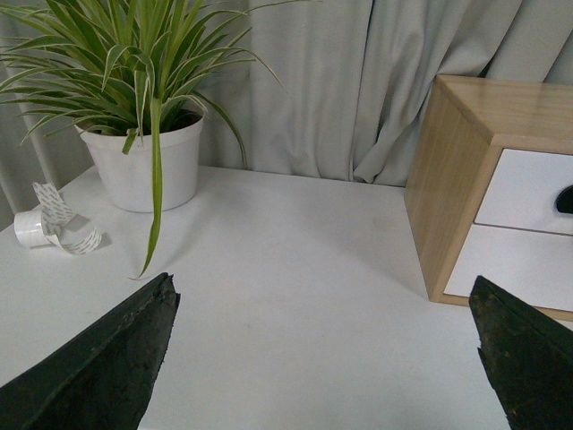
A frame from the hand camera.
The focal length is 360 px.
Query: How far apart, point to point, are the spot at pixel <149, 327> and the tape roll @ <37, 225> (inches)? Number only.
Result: 18.1
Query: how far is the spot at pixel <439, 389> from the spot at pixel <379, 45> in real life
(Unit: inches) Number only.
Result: 17.1
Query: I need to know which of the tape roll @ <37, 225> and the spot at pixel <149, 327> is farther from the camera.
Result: tape roll @ <37, 225>
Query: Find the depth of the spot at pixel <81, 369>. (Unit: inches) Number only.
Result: 2.5
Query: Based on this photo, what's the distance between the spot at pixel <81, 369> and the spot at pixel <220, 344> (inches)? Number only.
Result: 12.2
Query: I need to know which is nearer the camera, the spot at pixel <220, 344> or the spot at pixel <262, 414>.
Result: spot at pixel <262, 414>
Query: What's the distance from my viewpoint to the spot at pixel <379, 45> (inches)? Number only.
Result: 19.5
